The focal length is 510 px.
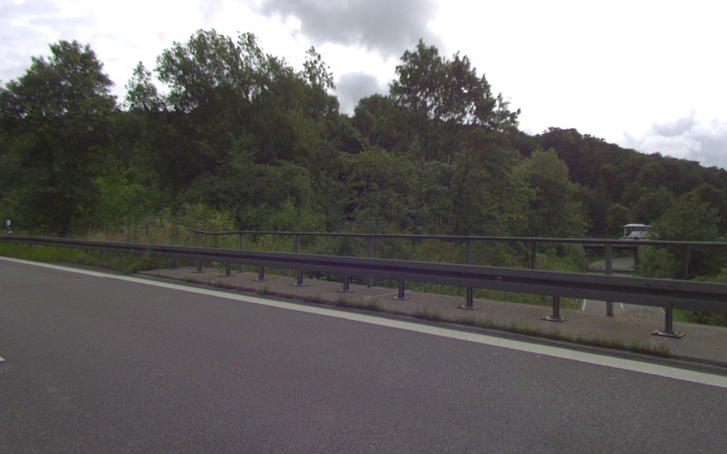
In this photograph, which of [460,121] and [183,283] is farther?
[460,121]

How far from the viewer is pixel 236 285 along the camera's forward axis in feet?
36.4

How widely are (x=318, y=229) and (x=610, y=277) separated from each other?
17789mm

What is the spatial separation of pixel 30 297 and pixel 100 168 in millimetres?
24065

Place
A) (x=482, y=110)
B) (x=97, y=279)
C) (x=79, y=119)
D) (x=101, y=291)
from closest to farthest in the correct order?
1. (x=101, y=291)
2. (x=97, y=279)
3. (x=79, y=119)
4. (x=482, y=110)

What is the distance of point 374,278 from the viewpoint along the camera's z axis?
8.35m

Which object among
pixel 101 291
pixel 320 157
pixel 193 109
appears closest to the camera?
pixel 101 291

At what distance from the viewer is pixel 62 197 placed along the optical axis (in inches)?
1211

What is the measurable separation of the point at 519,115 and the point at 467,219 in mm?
9549

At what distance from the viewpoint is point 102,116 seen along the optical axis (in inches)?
1227

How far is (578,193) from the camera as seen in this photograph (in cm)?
4958

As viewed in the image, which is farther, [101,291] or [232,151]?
[232,151]

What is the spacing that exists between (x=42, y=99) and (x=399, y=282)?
31.0 meters

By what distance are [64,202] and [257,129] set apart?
12.7 metres

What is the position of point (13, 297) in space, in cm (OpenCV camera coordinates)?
(-695, 136, 1057)

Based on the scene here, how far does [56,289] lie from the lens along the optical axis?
11.7 metres

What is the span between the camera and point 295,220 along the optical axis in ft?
83.0

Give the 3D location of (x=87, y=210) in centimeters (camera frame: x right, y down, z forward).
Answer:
(-1946, -117, 3713)

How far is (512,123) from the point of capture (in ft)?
125

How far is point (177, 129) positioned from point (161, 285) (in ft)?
92.2

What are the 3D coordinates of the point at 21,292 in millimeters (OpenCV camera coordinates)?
(-7268, 1360, 11301)

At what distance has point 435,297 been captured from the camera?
16.3 m

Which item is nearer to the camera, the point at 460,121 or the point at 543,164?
the point at 460,121
